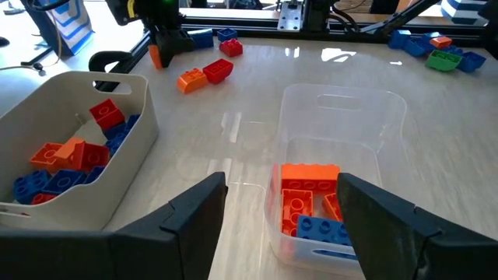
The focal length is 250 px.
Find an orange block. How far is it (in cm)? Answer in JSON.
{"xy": [192, 80], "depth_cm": 43.1}
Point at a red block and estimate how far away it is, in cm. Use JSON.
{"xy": [106, 113], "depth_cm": 33.6}
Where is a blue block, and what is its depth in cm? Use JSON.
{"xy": [29, 183], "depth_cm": 28.4}
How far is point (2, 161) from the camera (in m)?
0.280
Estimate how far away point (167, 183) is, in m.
0.311
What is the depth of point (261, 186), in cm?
30.7
